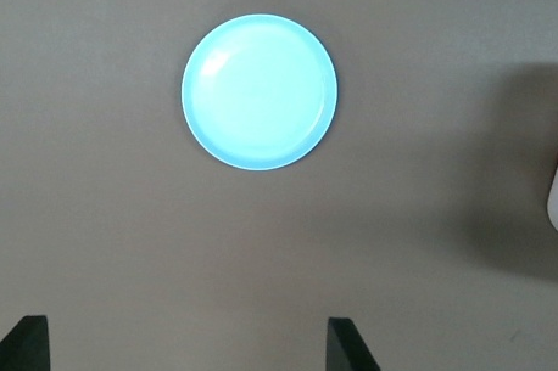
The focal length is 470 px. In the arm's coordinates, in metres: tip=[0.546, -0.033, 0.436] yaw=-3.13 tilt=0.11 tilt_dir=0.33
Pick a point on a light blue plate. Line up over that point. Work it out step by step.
Light blue plate: pixel (260, 86)
Going straight down, the gripper lands at: (247, 171)
Error right in the image: about 0.017 m
Error up in the image: about 0.105 m
Image right, in the arm's axes = (cos(yaw), sin(yaw)) = (cos(-3.13), sin(-3.13)) = (-1.000, -0.012)
Image up, in the arm's axes = (-sin(yaw), cos(yaw)) = (0.012, -1.000)
Move = error right * image right + error up * image up = 0.017 * (-1.000, -0.012) + 0.105 * (0.012, -1.000) = (-0.016, -0.105) m
New position = tip + move = (0.546, -0.033) + (-0.016, -0.105) = (0.530, -0.138) m
Distance to move = sqrt((-0.016)^2 + (-0.105)^2) = 0.106 m
Lined up already (within 0.02 m)? 0.106 >= 0.02, so no
